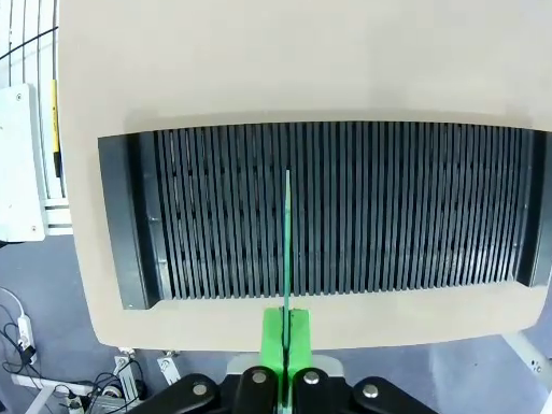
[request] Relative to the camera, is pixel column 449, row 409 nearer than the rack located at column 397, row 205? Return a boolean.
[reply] False
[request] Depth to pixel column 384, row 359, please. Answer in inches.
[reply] 58.6 inches
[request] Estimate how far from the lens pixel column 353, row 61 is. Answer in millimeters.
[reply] 363 millimeters
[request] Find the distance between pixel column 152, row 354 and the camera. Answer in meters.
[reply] 1.439 meters
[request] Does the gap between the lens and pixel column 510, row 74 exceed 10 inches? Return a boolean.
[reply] True
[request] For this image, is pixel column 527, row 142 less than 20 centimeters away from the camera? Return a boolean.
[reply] False
